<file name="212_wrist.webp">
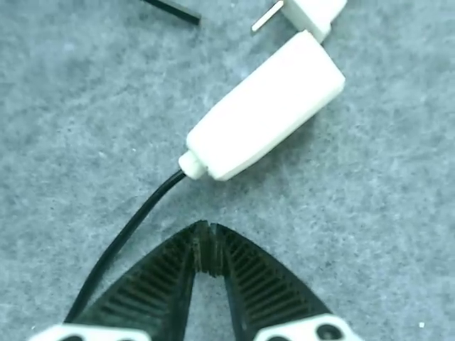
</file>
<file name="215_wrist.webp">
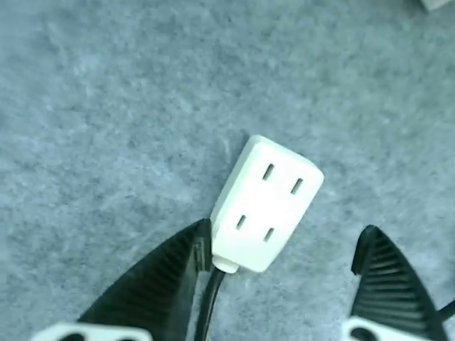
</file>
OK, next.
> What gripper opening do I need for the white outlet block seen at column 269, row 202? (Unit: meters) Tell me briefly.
It's about 0.033 m across.
